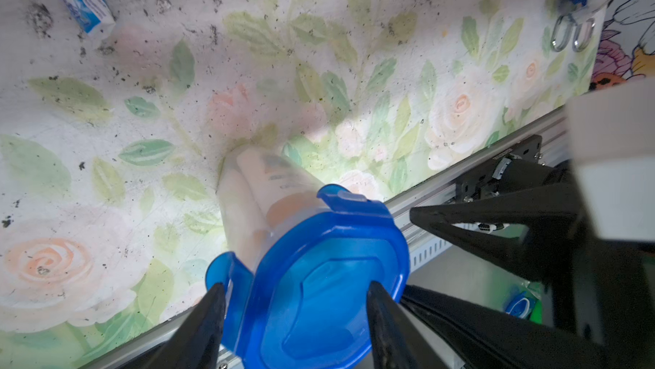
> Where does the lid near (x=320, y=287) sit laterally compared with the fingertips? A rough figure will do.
0.01 m right
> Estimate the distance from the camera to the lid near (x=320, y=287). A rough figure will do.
0.11 m
